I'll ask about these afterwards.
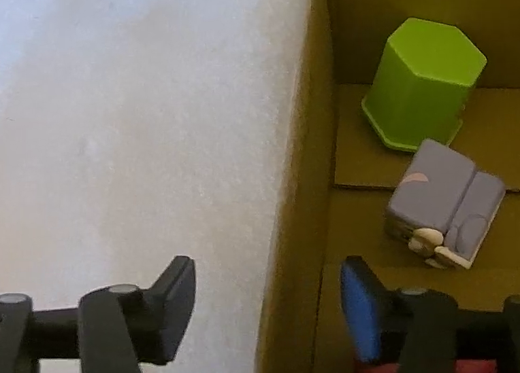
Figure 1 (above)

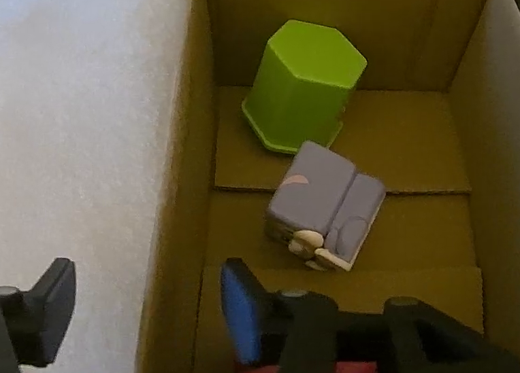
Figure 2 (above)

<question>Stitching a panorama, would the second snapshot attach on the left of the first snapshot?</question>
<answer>No.</answer>
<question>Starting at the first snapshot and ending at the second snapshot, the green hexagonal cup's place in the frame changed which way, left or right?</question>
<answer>Left.</answer>
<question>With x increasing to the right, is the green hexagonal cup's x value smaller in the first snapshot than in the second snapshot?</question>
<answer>No.</answer>
